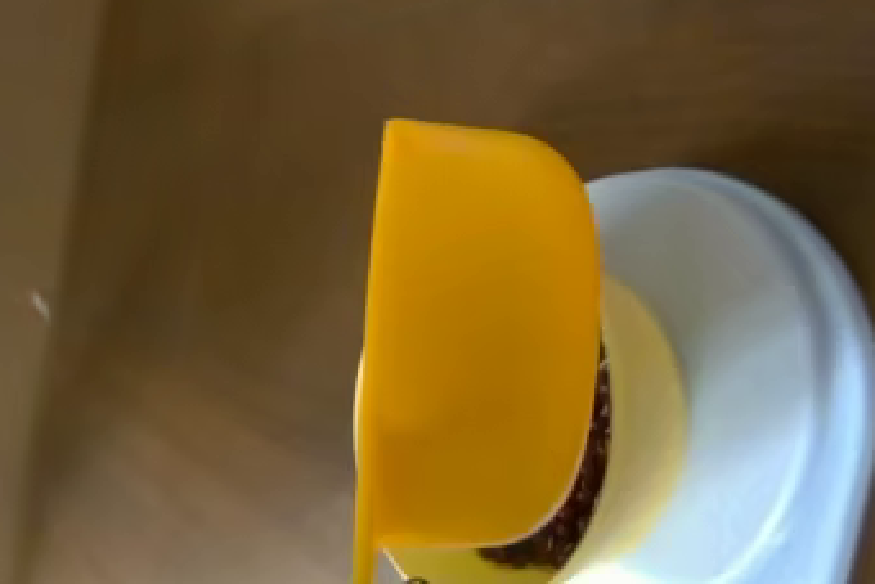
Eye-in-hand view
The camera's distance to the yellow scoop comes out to 10.1 centimeters.
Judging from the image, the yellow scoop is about 5.5 centimeters long.
